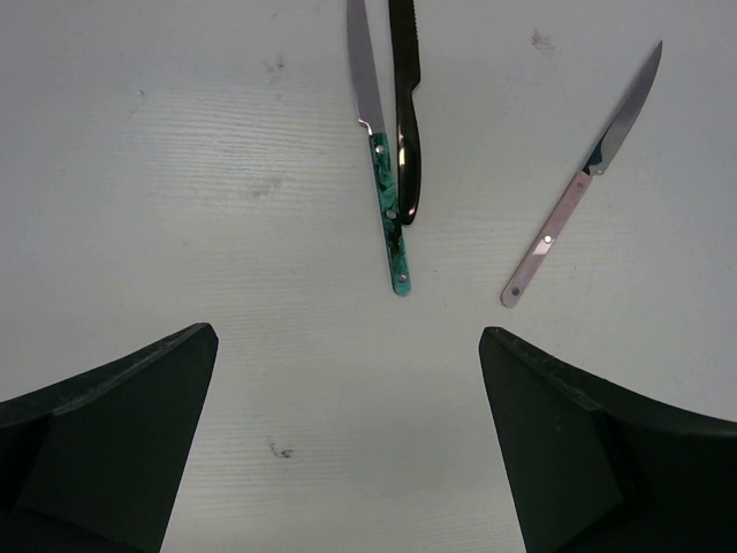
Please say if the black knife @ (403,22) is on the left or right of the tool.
right

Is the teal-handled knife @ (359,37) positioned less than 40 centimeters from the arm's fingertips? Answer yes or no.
yes

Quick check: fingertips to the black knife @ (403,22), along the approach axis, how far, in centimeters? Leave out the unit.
26.0

